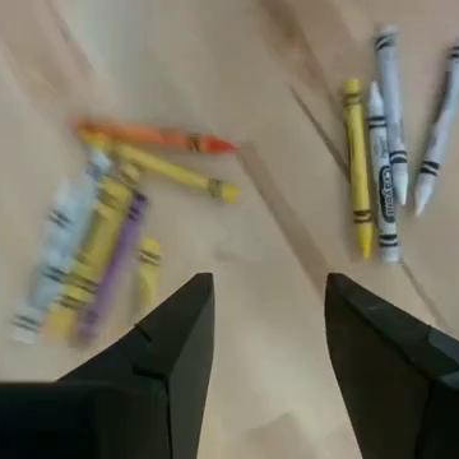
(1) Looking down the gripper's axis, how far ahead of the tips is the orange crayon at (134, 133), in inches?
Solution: The remaining forward travel before the fingers are even with the orange crayon at (134, 133) is 5.3 in.
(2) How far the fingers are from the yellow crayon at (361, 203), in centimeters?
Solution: The separation between the fingertips and the yellow crayon at (361, 203) measures 11.6 cm.
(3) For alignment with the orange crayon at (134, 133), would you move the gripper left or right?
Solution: Horizontally, the orange crayon at (134, 133) is offset from the gripper to the left.
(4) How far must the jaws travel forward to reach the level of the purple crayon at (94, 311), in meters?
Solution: Along where the gripper points, the separation between its tips and the purple crayon at (94, 311) is 0.100 m.
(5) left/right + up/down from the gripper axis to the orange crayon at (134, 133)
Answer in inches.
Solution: To center the orange crayon at (134, 133) on the tool axis, the gripper moves 2.7 in to the left and 1.0 in up.
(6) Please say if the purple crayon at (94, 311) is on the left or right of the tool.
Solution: Relative to the end effector, the purple crayon at (94, 311) falls on the left.
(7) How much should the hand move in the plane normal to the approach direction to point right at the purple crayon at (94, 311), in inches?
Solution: To center the purple crayon at (94, 311) on the tool axis, the gripper moves 3.5 in to the left and 2.6 in down.
